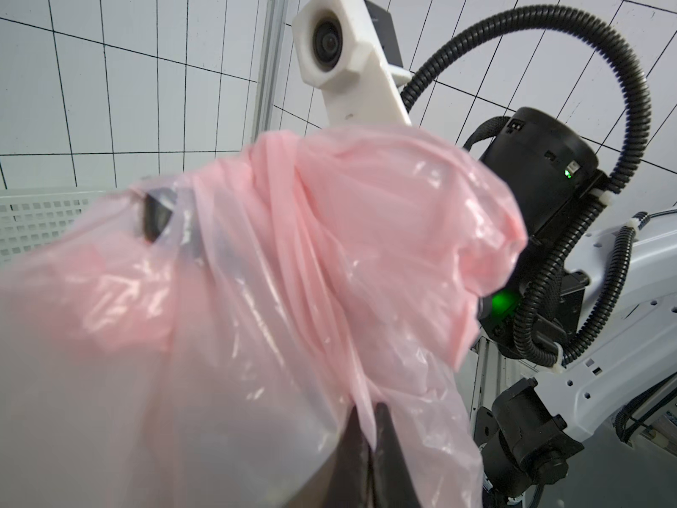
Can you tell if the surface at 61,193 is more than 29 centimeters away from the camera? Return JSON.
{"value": true}
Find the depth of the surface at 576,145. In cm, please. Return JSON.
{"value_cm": 13.9}
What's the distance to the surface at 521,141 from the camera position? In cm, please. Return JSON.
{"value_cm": 15.5}
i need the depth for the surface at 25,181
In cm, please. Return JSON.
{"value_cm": 47.0}
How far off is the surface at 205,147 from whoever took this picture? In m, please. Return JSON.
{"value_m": 0.683}
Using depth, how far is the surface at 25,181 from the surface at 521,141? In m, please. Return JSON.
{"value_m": 0.650}
